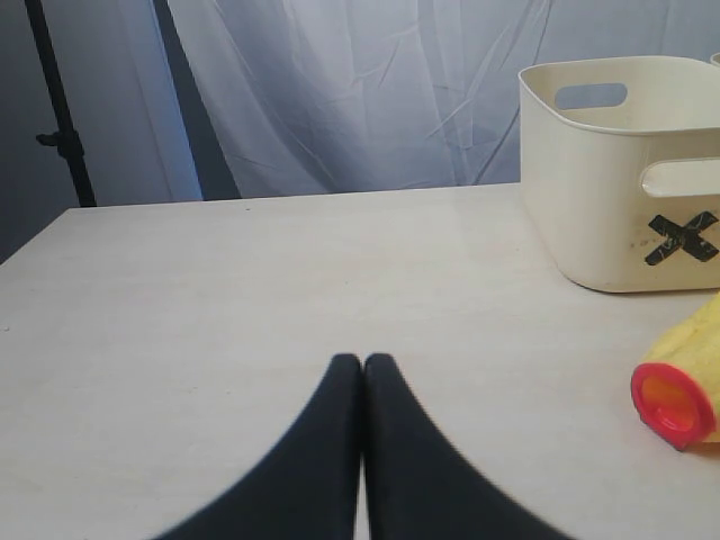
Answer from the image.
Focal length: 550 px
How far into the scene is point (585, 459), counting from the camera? The distance from the camera to point (585, 459) is 33 centimetres.
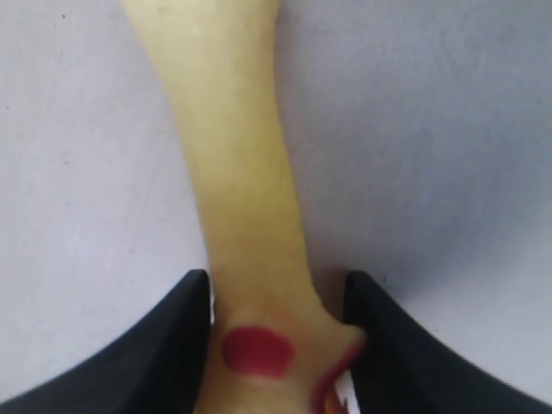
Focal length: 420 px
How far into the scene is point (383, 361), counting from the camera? The distance from the camera to point (383, 361) is 8 centimetres.
